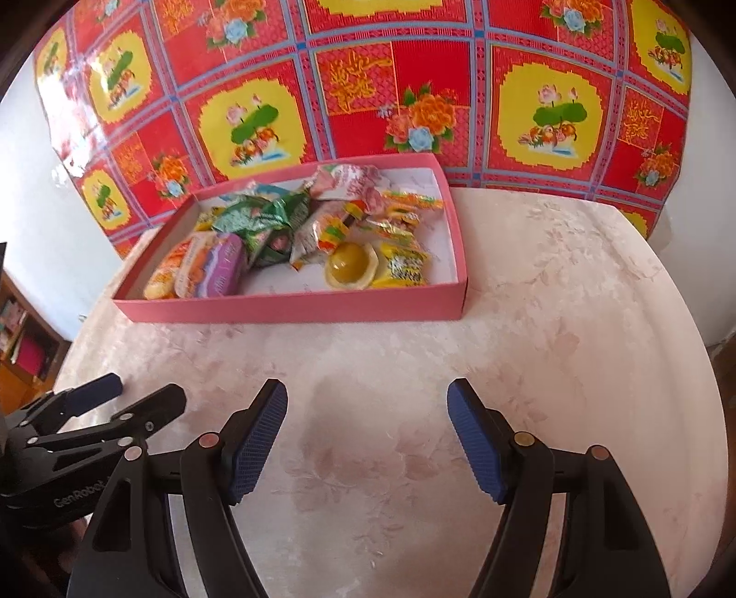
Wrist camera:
What's the as-the-crow-flies distance from the spot at pixel (170, 110) to the spot at pixel (563, 191) (cm)? Answer in JSON. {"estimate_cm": 43.7}
What's the as-the-crow-flies distance from the spot at pixel (227, 458) to the spot at pixel (476, 238) (cm)? Answer in JSON. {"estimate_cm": 20.6}
What's the as-the-crow-flies distance from the spot at pixel (334, 192) to the spot at pixel (390, 416) (cm)? Answer in JSON. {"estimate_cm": 16.8}
